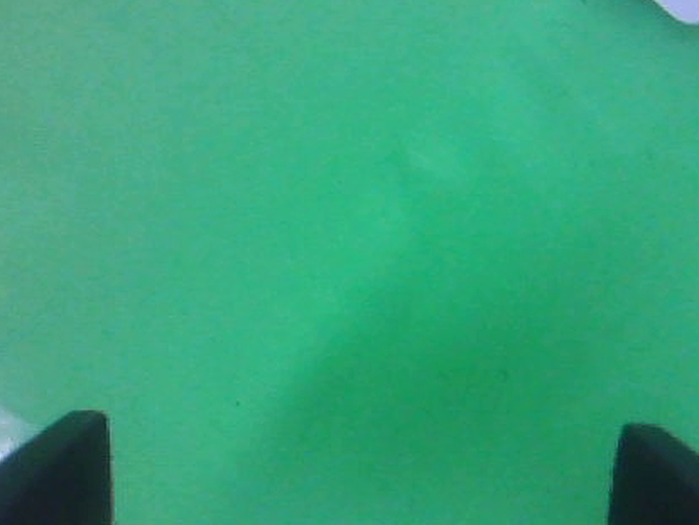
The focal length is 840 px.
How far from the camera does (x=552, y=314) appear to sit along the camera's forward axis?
0.284 meters

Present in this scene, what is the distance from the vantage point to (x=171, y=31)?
0.875 ft

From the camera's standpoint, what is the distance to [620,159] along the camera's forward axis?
28.7 centimetres

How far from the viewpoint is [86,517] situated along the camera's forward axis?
10.8 centimetres

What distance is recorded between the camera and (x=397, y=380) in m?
0.277

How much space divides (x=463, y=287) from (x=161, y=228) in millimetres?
100

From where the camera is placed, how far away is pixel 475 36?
280 millimetres

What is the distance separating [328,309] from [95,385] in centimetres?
7.6

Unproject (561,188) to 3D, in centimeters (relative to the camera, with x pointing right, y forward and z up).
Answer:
(7.2, 28.4, 2.5)

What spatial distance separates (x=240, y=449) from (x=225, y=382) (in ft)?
0.073

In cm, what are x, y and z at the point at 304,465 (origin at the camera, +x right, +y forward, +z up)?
(-1.4, 27.5, -6.6)

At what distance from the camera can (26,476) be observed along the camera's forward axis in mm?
95

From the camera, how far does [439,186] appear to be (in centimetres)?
27.8

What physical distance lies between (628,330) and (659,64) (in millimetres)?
92

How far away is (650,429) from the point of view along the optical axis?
0.116m

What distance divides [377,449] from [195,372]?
64 millimetres

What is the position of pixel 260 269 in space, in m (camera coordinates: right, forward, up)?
(-0.028, 0.272, -0.002)

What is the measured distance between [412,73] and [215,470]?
0.143 metres
